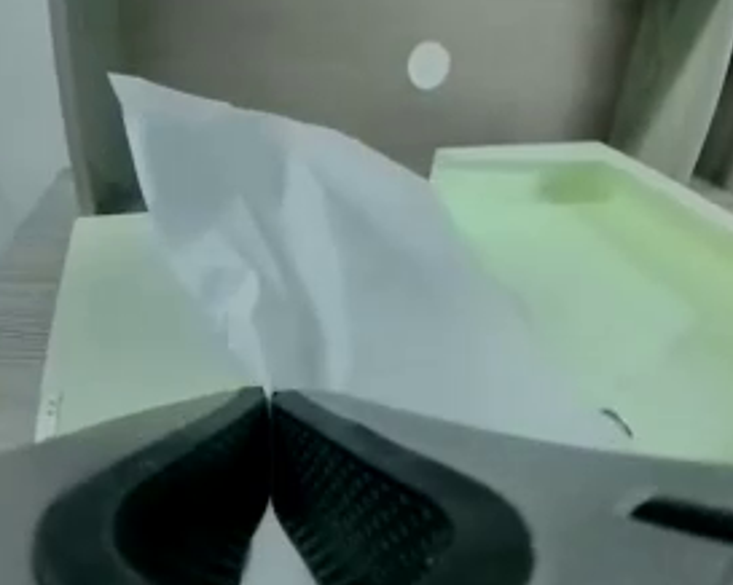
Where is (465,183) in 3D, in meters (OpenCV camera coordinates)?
(0.094, -0.097, 0.370)

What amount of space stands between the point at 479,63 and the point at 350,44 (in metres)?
0.151

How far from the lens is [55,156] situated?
0.307 meters

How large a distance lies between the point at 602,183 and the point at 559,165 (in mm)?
63

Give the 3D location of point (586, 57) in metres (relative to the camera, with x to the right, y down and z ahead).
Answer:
(0.289, -0.273, 0.438)

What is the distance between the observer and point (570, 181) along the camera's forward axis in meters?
0.410

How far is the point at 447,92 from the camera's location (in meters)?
0.408

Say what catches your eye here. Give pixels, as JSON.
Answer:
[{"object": "folder", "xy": [634, 285]}, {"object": "paper", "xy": [323, 269]}]

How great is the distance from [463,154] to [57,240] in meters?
0.346

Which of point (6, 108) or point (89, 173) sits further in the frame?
point (6, 108)

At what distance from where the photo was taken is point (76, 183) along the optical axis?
0.223m

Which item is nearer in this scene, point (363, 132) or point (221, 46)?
point (221, 46)

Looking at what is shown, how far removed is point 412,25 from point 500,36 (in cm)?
10.9

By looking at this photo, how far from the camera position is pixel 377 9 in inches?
12.79

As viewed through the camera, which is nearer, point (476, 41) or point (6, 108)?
point (6, 108)

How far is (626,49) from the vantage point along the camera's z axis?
0.450 meters

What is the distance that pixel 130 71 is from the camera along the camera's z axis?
283 mm

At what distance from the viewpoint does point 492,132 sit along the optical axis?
462 millimetres
